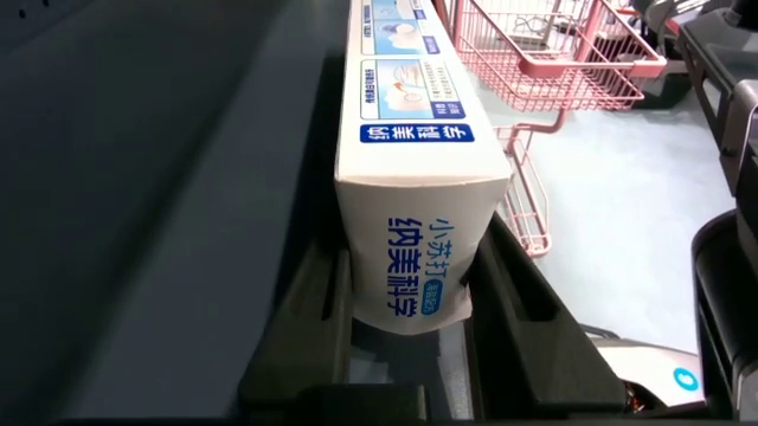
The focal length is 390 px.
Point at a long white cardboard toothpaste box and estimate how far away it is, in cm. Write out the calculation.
Location: (422, 169)
Endpoints: (335, 167), (509, 167)
Span in pixels = 509 - 335 = 174 px
Real span ≈ 3.8 cm
Depth = focal length * real span / span in pixels = 390 * 3.8 / 174 = 8.5 cm
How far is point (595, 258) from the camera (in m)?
1.315
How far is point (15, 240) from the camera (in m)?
0.162
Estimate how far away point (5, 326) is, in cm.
13.9
